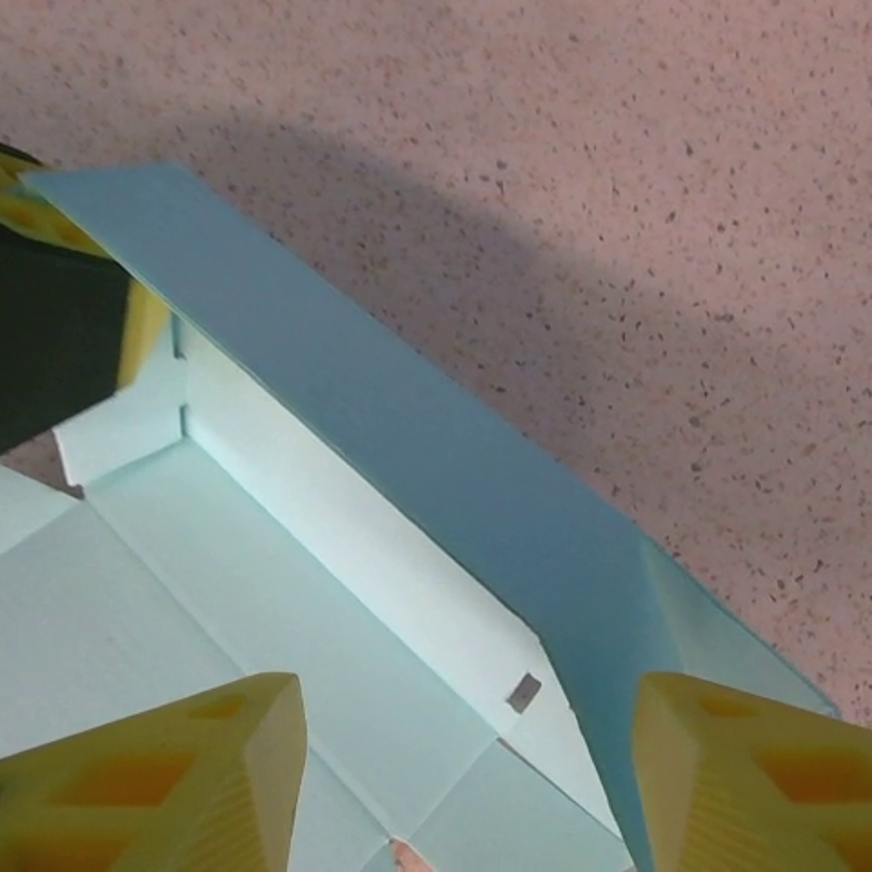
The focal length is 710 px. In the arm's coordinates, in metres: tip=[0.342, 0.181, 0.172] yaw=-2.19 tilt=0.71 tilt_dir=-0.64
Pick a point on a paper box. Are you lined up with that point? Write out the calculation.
Paper box: at (306, 507)
Spot straight below the gripper: (460, 664)
Gap right in the picture ≈ -0.047 m
Gap up in the picture ≈ 0.047 m
Picture right, in the arm's axes = (cos(yaw), sin(yaw)) = (cos(-2.19), sin(-2.19)) = (-0.580, -0.814)
Picture up, in the arm's axes = (-sin(yaw), cos(yaw)) = (0.814, -0.580)
Move = gap right · picture right + gap up · picture up = -0.047 · (-0.580, -0.814) + 0.047 · (0.814, -0.580) = (0.066, 0.011) m
Goal = tip + move = (0.342, 0.181) + (0.066, 0.011) = (0.408, 0.192) m
Length of the move = √(0.066² + 0.011²) = 0.067 m
Lined up (within 0.02 m)? 0.067 ≥ 0.02, so no
